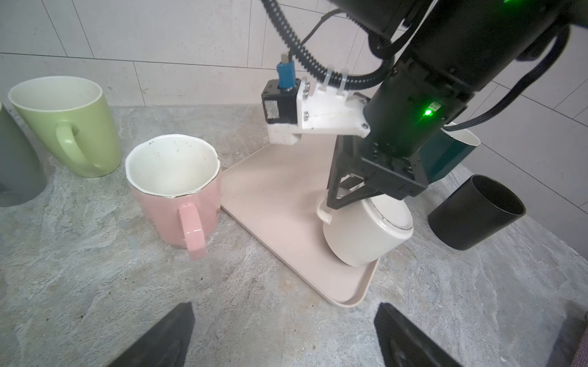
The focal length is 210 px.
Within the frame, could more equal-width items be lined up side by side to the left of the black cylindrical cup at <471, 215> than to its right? yes
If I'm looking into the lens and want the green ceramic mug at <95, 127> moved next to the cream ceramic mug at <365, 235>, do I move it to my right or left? left
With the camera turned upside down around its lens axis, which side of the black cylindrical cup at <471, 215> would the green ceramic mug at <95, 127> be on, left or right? right
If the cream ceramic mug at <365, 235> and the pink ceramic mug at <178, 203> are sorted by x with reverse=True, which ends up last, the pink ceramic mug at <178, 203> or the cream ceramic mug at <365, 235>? the pink ceramic mug
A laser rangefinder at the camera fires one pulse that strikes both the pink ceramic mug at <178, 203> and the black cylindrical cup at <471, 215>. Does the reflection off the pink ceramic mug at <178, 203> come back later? no
